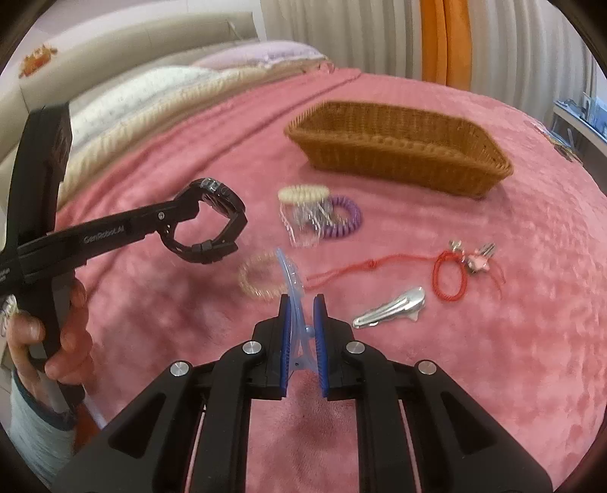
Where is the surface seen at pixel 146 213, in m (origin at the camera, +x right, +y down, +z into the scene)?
(-0.098, -0.021, 0.122)

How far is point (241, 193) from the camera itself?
0.282 meters

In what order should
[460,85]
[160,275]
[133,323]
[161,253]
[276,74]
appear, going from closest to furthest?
[133,323] → [160,275] → [161,253] → [276,74] → [460,85]

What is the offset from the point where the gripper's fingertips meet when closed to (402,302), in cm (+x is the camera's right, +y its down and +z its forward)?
(6.9, 0.3, 2.3)

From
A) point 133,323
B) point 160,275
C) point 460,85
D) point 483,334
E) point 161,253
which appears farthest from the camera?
point 460,85

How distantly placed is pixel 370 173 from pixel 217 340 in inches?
9.59

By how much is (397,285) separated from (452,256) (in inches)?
2.45

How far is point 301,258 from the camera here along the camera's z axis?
201 mm

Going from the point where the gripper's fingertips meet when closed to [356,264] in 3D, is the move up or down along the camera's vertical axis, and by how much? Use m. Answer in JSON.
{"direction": "up", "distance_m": 0.022}

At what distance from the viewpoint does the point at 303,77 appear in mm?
842

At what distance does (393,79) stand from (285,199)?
116.9 centimetres

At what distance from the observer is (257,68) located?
2.187 ft

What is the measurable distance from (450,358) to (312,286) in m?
0.118

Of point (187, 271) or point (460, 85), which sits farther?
point (460, 85)

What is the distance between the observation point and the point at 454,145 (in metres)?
0.301

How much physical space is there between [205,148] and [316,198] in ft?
0.939

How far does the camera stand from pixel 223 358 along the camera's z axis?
72mm

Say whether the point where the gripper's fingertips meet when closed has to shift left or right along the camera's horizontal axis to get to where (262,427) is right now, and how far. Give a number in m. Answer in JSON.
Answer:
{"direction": "left", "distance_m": 0.026}

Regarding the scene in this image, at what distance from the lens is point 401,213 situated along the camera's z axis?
225 millimetres

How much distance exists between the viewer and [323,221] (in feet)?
0.725

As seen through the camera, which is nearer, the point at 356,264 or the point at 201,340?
the point at 201,340

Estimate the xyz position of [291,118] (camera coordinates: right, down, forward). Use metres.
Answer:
(-0.025, -0.291, 0.475)

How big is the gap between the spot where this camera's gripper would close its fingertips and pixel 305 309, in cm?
3.8

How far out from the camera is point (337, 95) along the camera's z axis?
627 millimetres

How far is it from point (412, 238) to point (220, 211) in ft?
0.559

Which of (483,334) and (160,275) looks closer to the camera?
(483,334)

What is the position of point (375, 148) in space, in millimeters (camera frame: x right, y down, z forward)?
(75, -101, 218)
